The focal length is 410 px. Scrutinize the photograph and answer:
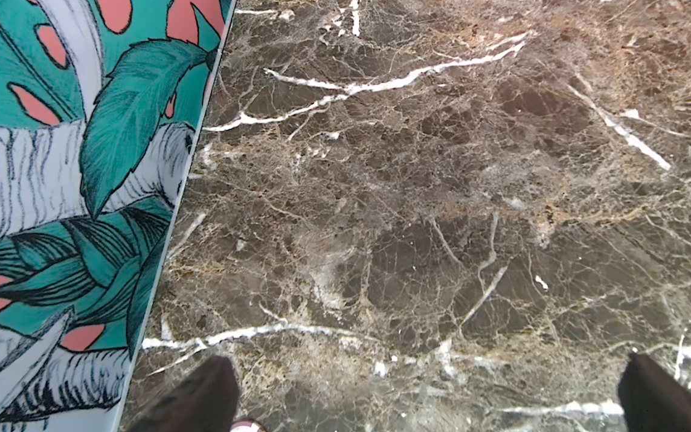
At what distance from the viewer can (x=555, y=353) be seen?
235 mm

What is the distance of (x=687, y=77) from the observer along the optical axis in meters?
0.229

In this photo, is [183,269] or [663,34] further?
[183,269]

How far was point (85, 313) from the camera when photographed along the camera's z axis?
36.3cm

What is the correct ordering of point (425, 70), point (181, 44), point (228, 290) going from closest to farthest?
point (425, 70), point (228, 290), point (181, 44)

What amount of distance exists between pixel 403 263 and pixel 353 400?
0.083 meters

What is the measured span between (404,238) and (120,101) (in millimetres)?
261

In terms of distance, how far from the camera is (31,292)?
0.329 metres

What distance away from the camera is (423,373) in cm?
26.4

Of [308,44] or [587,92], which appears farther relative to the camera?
[308,44]

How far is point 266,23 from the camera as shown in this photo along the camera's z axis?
0.386 meters

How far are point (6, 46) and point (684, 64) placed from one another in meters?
0.452

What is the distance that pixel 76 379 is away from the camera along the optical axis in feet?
1.193

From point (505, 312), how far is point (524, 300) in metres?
0.013

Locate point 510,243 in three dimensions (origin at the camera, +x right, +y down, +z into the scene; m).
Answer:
(0.109, 0.017, 0.257)

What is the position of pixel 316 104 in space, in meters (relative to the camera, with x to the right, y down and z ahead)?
(-0.022, -0.088, 0.342)

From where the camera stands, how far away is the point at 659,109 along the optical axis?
0.233 m

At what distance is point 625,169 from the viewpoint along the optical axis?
9.28 inches

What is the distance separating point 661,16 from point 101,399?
507 mm

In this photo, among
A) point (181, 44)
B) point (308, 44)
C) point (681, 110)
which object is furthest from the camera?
point (181, 44)

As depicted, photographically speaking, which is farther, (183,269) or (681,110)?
(183,269)

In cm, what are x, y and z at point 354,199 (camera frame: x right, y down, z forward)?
(0.9, -1.3, 30.9)

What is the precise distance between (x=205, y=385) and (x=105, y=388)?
0.337 m
